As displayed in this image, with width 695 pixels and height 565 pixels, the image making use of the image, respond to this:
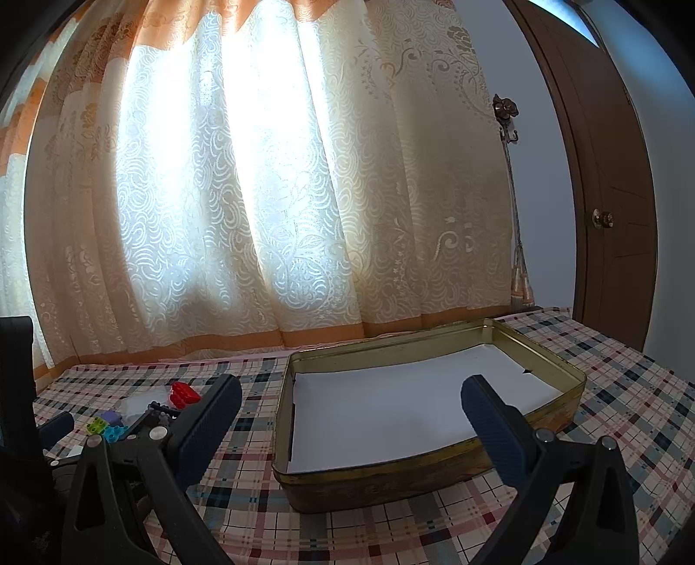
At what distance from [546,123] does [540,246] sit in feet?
1.165

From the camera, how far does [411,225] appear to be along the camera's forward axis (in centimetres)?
41.3

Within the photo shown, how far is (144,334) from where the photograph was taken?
41.0cm

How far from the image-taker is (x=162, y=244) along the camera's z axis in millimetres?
393

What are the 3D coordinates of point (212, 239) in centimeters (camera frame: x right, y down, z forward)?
(-22.5, -9.7, 38.4)

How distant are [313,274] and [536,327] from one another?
40.3cm

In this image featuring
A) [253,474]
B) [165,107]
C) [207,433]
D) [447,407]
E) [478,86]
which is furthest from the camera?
[478,86]

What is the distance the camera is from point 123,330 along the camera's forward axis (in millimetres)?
401

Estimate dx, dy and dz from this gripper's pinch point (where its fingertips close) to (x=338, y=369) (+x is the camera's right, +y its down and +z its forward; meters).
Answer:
(-0.017, 0.055, 0.213)

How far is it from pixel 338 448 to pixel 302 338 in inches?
10.23

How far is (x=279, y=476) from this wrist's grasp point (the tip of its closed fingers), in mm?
94

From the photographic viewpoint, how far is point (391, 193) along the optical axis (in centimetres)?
39.3

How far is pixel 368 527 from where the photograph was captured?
137 mm

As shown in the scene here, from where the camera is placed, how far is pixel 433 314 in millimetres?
470

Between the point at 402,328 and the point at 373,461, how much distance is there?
295mm

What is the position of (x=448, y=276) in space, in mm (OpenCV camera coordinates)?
(171, -40, 446)

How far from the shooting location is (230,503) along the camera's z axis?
0.157m

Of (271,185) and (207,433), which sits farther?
(271,185)

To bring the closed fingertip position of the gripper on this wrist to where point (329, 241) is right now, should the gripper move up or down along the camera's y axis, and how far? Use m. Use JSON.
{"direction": "up", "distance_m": 0.125}

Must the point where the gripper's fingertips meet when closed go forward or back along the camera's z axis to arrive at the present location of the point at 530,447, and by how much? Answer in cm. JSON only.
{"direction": "back", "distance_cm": 7.4}

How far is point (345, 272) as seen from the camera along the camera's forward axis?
1.390 ft

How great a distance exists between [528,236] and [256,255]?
1.897ft

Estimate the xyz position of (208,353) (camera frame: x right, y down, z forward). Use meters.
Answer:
(-0.277, 0.106, 0.462)

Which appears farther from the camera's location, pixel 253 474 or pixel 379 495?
pixel 253 474

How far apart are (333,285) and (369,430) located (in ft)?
0.807

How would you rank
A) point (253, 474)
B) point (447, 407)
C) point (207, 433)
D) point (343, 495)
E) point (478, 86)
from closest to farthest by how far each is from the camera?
point (207, 433), point (343, 495), point (253, 474), point (447, 407), point (478, 86)

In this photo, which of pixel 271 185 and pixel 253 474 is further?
pixel 271 185
